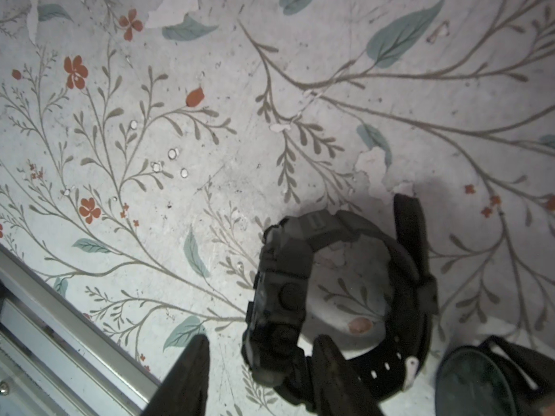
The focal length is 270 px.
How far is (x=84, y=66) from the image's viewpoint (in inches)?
5.74

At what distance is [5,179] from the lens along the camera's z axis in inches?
6.81

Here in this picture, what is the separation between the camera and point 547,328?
0.11m

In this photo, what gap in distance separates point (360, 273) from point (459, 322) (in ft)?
0.14

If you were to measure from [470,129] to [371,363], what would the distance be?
0.10 metres

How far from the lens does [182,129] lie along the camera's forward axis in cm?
13.6

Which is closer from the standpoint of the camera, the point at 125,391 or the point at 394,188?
the point at 394,188

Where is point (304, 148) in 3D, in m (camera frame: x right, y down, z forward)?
(0.012, -0.026, 0.123)

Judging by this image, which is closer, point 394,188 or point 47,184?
point 394,188

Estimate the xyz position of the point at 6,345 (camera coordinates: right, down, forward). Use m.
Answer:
(-0.209, 0.098, 0.194)

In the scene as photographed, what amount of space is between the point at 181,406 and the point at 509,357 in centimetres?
12.2

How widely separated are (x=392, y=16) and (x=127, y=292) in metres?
0.19

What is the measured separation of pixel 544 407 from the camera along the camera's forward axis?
0.09 meters

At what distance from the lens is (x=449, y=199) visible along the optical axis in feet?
0.37

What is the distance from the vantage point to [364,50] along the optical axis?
112 mm

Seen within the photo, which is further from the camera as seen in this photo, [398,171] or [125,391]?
[125,391]

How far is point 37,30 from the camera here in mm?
150

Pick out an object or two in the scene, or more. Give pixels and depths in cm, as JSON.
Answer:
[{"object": "watch", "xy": [279, 288], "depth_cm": 8.6}]
